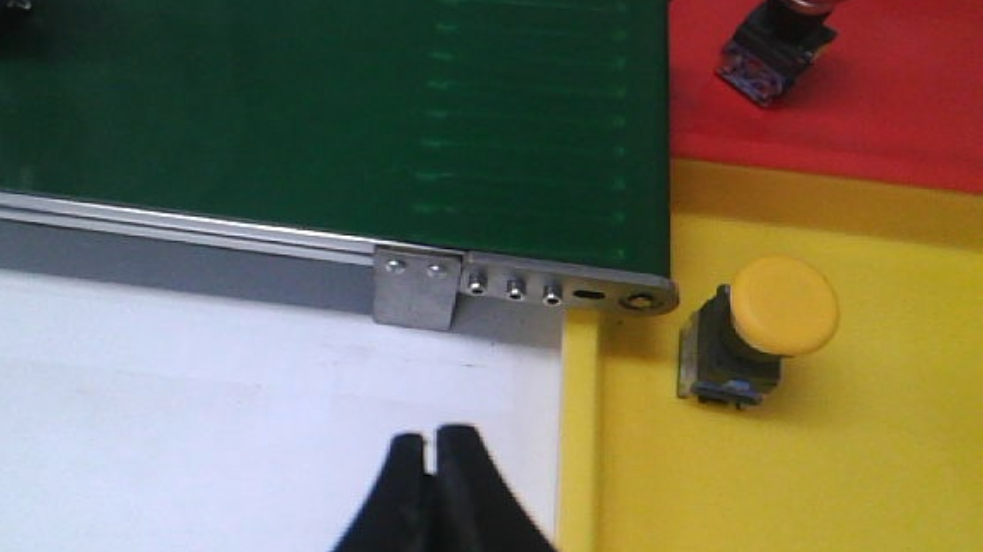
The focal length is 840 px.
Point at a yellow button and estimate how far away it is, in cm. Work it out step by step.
Position in the image: (782, 301)
Edge pixels: (731, 306), (837, 306)
Span in the image = 837 - 731 = 106 px
Actual span: about 3.7 cm
Depth = focal length * actual span / span in the image = 840 * 3.7 / 106 = 29.3 cm
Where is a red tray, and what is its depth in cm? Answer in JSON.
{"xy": [889, 105], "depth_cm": 43.6}
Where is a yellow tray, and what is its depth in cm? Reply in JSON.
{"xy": [789, 542], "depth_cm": 33.6}
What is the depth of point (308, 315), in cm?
37.1
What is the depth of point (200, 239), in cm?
31.9
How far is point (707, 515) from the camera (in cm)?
33.9
